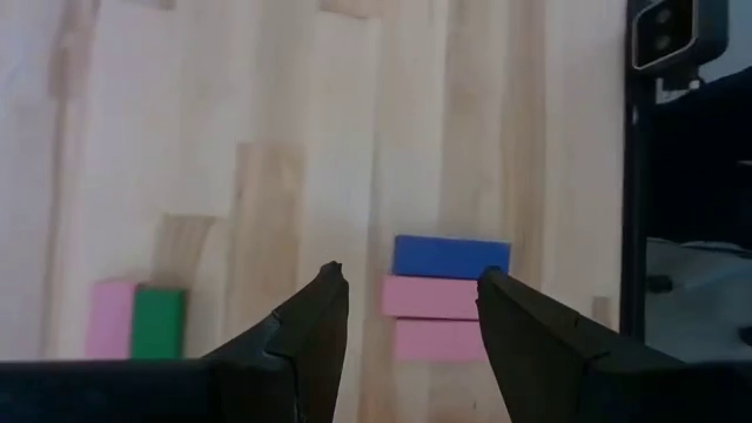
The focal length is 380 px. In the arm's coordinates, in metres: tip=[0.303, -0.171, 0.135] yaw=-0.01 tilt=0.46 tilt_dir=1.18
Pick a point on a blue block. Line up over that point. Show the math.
Blue block: pixel (452, 255)
Going straight down, the gripper lands at: (358, 260)
Error right in the picture ≈ 0.059 m
Error up in the picture ≈ 0.004 m
Picture right, in the arm's axes = (cos(yaw), sin(yaw)) = (cos(-0.01), sin(-0.01)) = (1.000, -0.010)
Picture up, in the arm's axes = (-sin(yaw), cos(yaw)) = (0.010, 1.000)
Move = error right × picture right + error up × picture up = 0.059 × (1.000, -0.010) + 0.004 × (0.010, 1.000) = (0.059, 0.003) m
Target = tip + move = (0.303, -0.171) + (0.059, 0.003) = (0.362, -0.168) m
Length of the move = √(0.059² + 0.003²) = 0.059 m
Lined up to begin with (within 0.02 m)? 0.059 ≥ 0.02, so no
